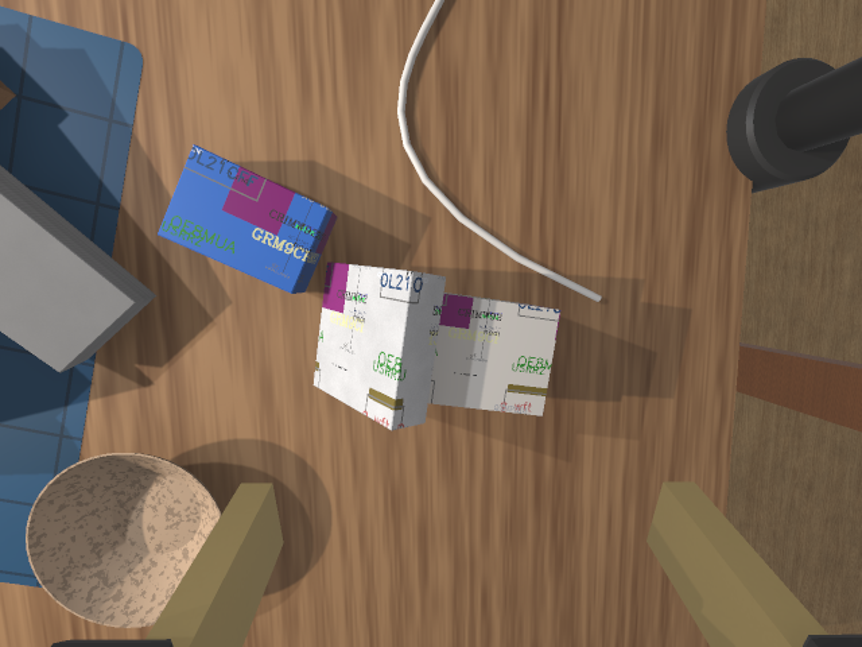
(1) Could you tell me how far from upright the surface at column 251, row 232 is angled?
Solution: 90°.
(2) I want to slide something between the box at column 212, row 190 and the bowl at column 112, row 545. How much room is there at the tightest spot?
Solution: 14.0 centimetres.
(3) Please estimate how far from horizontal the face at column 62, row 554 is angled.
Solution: 47°.
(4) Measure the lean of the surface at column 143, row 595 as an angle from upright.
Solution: 45°.
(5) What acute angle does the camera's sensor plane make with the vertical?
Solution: 82°.
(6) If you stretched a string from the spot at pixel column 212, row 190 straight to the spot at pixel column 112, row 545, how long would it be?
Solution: 28.0 centimetres.
